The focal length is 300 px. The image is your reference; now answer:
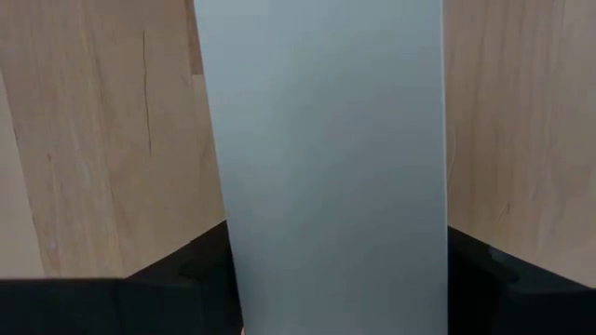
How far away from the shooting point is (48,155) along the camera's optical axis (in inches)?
5.44

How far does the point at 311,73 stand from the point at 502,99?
9.6cm

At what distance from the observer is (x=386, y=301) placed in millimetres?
72

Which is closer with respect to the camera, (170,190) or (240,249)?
(240,249)

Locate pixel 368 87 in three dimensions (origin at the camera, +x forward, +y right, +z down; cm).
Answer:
(6.2, 1.4, -1.7)

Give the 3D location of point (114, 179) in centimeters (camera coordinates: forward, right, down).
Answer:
(13.7, -8.5, 0.5)

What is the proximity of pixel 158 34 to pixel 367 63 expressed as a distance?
0.339 ft

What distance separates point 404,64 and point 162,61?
0.106 m

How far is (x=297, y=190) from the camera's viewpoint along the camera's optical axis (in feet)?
0.221

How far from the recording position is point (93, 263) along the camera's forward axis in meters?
0.141

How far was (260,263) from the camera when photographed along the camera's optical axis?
0.071 metres

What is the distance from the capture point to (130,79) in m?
0.129

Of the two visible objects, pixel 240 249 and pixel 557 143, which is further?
pixel 557 143

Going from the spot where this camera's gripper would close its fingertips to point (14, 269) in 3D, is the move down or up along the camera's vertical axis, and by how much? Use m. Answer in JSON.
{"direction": "down", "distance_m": 0.030}

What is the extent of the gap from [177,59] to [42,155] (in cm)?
8.0

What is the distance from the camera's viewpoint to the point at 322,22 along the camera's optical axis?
0.060 meters

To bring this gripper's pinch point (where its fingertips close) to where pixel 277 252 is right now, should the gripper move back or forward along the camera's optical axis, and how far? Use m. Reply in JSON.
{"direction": "back", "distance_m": 0.038}

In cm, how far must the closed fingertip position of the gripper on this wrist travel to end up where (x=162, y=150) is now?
7.9

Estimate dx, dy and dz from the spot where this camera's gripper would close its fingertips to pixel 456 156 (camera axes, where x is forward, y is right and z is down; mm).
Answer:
(13, 53, -23)

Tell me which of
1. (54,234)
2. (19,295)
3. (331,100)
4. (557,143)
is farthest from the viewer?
(54,234)

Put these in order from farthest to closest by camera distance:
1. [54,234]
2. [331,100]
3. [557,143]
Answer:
[54,234] → [557,143] → [331,100]

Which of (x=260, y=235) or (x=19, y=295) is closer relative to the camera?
(x=19, y=295)

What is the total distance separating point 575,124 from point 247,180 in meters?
0.128

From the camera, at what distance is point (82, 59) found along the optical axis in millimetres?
131

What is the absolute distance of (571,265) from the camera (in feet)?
0.388

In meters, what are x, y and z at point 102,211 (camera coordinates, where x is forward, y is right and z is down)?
(0.140, -0.092, 0.020)

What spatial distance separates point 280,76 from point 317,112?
0.034 feet
